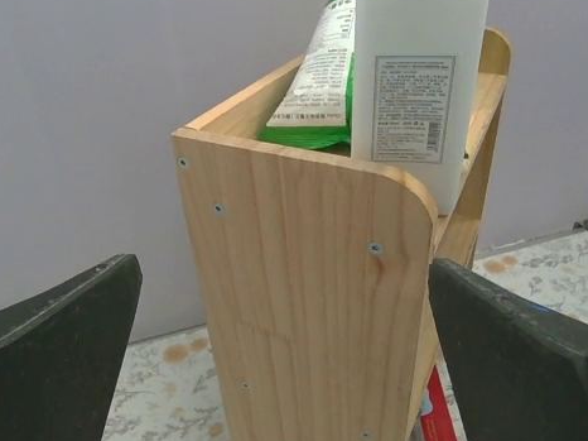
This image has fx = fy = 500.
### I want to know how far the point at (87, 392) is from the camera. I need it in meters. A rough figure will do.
The point at (87, 392) sits about 0.12 meters away.

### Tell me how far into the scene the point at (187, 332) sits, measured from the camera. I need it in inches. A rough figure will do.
34 inches or so.

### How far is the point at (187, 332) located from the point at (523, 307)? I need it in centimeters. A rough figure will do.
I'd say 81 centimeters.

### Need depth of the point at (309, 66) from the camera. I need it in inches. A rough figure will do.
About 17 inches from the camera.

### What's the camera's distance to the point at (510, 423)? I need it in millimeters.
About 99 millimeters.

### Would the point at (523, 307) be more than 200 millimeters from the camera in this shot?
No

